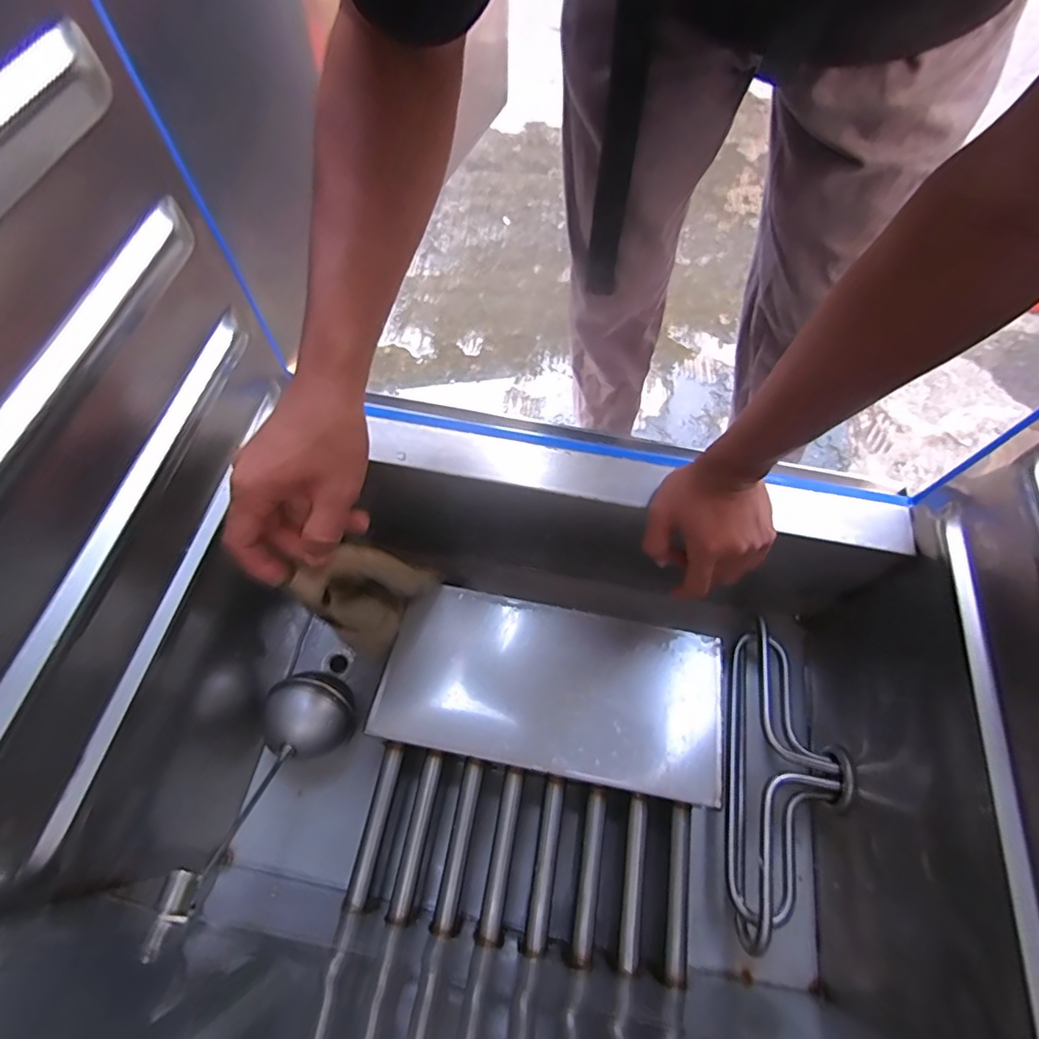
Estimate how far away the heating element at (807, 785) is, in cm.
54.9
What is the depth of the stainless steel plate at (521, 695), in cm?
54.8
